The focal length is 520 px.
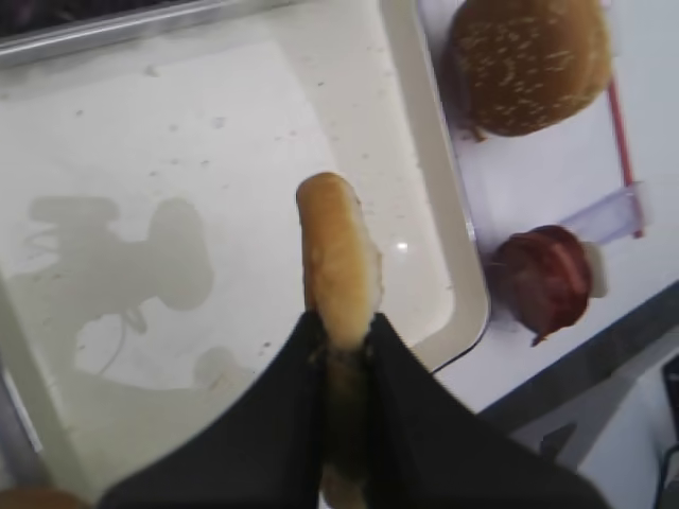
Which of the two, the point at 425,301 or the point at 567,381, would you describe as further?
the point at 567,381

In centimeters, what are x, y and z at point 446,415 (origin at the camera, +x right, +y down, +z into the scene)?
(1.5, 2.6, 7.4)

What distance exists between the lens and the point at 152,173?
0.870 ft

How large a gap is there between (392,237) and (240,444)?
0.877ft

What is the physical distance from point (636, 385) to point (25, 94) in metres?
0.45

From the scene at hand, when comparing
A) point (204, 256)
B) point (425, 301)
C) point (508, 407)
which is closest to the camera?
point (204, 256)

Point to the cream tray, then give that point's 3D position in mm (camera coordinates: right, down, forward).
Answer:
(213,158), at (-68, -38, 278)

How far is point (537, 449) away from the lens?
0.47 meters

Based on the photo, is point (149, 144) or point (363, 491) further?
point (149, 144)

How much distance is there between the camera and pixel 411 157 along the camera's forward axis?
33.3cm

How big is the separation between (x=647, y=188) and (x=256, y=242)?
1.100 ft

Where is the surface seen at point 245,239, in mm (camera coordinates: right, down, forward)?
(-53, 5, 287)

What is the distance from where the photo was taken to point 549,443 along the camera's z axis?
1.483ft

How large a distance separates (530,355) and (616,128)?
0.19 meters

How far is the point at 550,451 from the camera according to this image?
0.45 meters

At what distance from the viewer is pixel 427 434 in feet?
0.23

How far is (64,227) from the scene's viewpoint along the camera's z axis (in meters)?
0.25

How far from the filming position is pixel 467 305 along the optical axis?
0.35 metres
